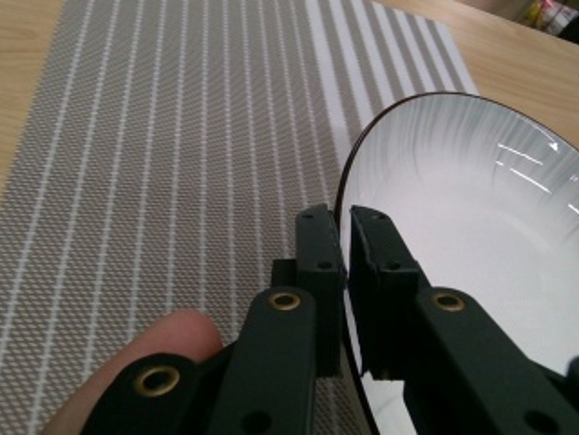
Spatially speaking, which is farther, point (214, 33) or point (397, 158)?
point (214, 33)

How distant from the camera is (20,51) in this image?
0.622 feet

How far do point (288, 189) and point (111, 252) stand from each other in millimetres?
87

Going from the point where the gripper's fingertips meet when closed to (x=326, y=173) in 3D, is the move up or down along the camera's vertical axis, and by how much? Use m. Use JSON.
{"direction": "up", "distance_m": 0.031}

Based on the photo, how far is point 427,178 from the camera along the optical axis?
0.174 m

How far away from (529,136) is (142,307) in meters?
0.201

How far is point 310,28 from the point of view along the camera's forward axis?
0.280 metres

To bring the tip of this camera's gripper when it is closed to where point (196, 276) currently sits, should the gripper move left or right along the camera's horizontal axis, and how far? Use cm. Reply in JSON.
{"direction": "left", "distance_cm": 5.3}

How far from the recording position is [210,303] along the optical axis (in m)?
0.159

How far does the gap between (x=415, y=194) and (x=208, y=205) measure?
0.092 meters

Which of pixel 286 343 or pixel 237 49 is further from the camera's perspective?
pixel 237 49

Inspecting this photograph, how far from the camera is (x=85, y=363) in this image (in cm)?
13.5

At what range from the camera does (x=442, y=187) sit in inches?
6.96

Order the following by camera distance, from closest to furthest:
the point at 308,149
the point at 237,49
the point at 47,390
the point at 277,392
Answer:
the point at 277,392, the point at 47,390, the point at 308,149, the point at 237,49

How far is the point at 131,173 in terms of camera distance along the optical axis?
6.94 inches

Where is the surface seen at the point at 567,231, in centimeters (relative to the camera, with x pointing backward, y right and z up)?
(-17.8, 13.1, -0.6)

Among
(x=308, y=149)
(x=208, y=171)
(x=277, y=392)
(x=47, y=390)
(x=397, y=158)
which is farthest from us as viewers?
(x=308, y=149)

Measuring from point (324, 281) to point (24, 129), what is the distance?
161 mm

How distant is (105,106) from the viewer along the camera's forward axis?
0.622 ft

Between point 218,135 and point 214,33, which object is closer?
point 218,135

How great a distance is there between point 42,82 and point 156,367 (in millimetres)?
179

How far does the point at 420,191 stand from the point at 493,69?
256 millimetres

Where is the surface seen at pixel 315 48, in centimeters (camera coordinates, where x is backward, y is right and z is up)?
(-27.1, 1.9, 11.8)

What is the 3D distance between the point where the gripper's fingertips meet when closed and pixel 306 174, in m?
0.102

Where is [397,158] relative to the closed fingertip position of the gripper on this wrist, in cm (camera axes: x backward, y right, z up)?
(-5.3, 3.1, 3.1)

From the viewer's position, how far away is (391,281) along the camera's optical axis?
2.84 inches

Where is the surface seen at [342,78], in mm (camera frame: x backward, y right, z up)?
(-263, 36, 94)
